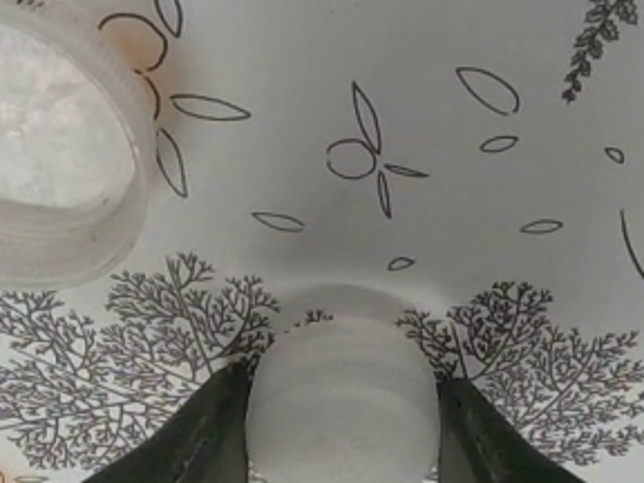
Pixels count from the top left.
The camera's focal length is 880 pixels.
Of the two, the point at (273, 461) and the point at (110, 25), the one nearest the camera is the point at (110, 25).
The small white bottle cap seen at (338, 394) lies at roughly 5.3 inches from the camera.
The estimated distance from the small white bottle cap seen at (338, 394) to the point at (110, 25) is 2.4 inches.
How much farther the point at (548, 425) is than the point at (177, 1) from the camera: 1.6 inches.
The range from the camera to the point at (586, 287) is 5.2 inches.
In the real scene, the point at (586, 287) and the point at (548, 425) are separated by 1.2 inches, point to point.
